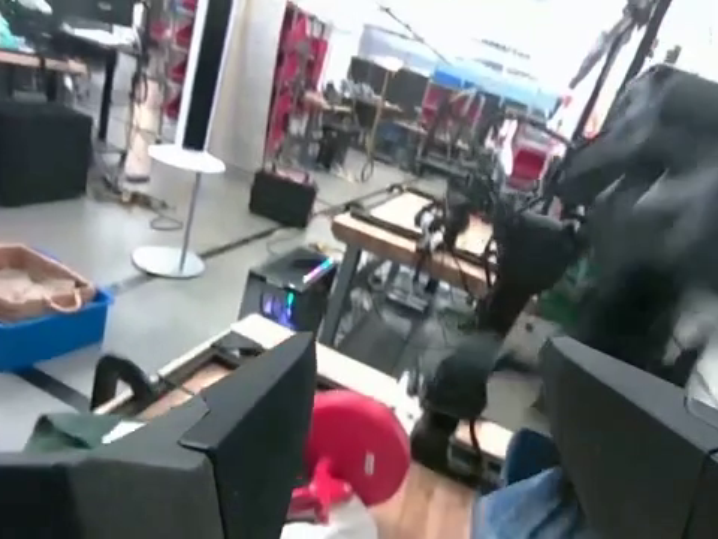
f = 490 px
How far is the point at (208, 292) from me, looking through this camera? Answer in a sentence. The depth of the point at (208, 292) is 9.1 ft.
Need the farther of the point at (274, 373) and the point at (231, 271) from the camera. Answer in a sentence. Of the point at (274, 373) and the point at (231, 271), the more remote from the camera is the point at (231, 271).
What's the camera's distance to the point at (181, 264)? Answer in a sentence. Along the camera's viewing axis, the point at (181, 264) is 9.6 ft out.
